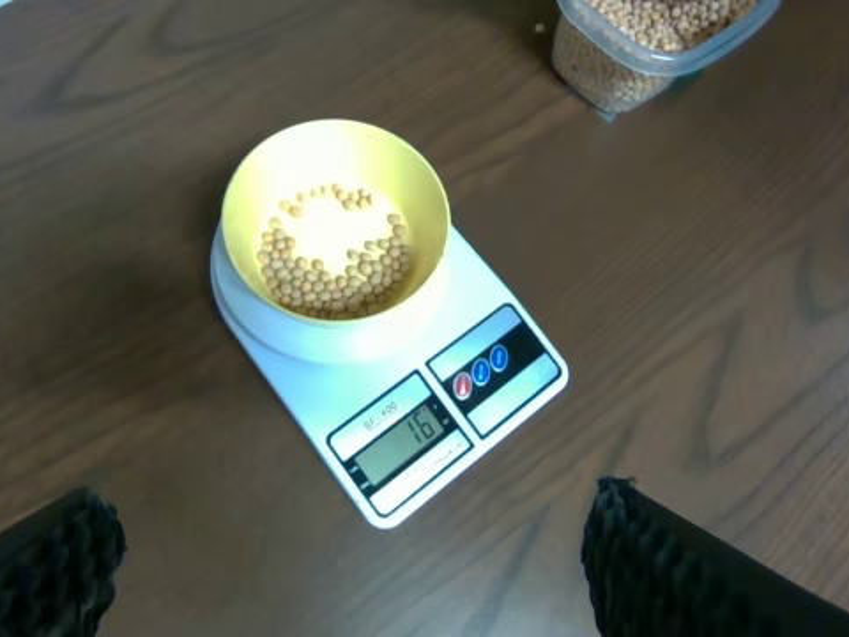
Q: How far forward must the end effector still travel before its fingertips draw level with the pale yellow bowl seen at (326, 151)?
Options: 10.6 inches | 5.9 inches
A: 10.6 inches
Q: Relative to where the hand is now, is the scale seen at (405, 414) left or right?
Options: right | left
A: right
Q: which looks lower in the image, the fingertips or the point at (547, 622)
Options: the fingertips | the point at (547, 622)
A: the point at (547, 622)
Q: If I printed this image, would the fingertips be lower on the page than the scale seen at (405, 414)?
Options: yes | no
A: yes
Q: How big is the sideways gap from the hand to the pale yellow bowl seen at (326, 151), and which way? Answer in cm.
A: Left 1.7 centimetres.
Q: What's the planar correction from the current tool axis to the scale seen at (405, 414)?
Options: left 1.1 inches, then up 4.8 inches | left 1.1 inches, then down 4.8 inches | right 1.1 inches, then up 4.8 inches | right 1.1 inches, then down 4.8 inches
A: right 1.1 inches, then down 4.8 inches
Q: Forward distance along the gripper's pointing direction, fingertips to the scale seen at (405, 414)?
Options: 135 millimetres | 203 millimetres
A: 203 millimetres
